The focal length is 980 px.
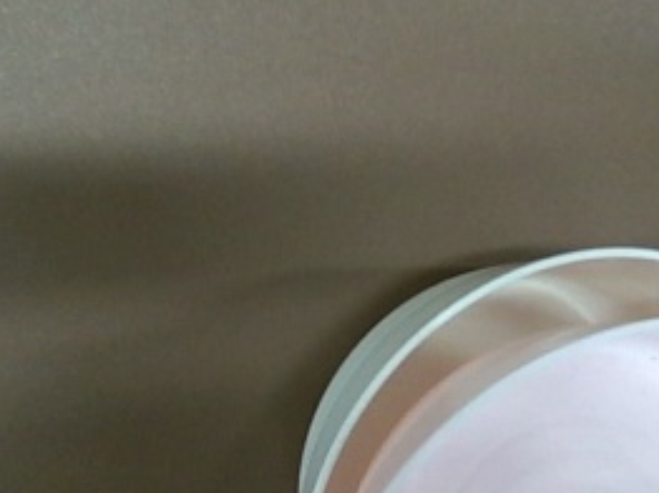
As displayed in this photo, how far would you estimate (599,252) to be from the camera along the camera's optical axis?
0.224m

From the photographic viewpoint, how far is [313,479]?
198 mm

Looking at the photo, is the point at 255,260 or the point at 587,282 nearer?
the point at 255,260

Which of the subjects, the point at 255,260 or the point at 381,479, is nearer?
the point at 381,479

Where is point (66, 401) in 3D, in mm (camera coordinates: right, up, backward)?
(-53, -32, -200)

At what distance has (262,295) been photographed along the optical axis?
8.18 inches

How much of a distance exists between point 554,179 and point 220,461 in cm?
9.8

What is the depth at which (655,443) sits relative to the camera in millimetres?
196

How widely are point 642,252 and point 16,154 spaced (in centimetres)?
14.0

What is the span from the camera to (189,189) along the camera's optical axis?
0.657 feet

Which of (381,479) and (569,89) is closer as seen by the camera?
(381,479)

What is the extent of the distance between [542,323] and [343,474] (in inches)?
2.41

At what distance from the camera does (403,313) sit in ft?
0.696

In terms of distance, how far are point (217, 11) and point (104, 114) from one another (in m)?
0.030

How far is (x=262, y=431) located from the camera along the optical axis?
212mm

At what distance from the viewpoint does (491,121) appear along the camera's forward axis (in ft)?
0.708

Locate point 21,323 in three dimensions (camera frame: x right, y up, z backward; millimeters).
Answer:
(-61, -15, -196)

